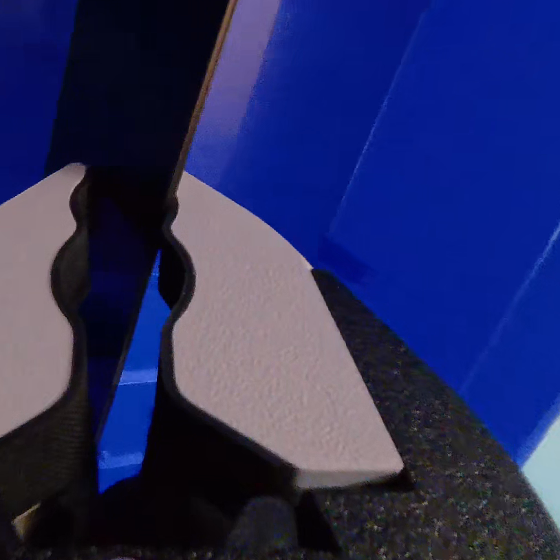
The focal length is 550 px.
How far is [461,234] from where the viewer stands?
0.221 meters

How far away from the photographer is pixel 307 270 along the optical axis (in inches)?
3.94

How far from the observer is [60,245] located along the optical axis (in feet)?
0.300

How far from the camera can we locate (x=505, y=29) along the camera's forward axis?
8.07 inches

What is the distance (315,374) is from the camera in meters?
0.082

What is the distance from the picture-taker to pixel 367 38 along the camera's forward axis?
21.4 centimetres
